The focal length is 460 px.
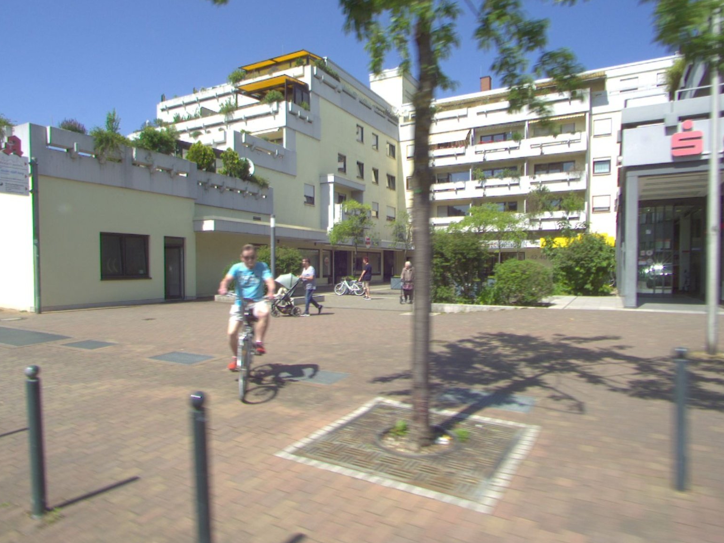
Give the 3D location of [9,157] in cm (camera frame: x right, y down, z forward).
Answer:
(-958, -298, 1241)

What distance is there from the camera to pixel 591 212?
115 feet

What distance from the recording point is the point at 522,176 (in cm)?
3670

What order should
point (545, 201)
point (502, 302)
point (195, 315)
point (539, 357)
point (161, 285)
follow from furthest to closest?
point (545, 201), point (161, 285), point (502, 302), point (195, 315), point (539, 357)

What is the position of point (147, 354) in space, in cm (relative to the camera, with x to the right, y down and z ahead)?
(-348, 130, 744)

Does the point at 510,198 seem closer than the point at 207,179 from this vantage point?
No

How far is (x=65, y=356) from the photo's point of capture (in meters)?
7.33

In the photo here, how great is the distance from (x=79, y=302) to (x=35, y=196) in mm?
3314

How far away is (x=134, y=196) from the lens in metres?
16.2

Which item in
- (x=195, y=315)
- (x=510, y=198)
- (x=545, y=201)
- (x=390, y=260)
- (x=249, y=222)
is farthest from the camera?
(x=390, y=260)

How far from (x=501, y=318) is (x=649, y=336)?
3.35 metres

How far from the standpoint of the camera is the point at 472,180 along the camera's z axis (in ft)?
125

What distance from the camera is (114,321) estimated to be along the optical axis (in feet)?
37.3

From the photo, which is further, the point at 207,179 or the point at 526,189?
the point at 526,189

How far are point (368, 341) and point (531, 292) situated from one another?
6.24 m

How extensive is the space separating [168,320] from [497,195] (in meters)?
30.4

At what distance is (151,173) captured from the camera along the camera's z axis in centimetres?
1669

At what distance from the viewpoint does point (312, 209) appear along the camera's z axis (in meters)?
30.1

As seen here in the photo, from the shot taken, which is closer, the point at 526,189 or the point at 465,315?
the point at 465,315

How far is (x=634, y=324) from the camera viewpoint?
9.74m

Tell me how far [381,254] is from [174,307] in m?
25.5

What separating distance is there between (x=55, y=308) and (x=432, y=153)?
47.2 feet

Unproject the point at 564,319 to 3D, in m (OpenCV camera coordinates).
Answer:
(4.53, 1.04, 10.49)
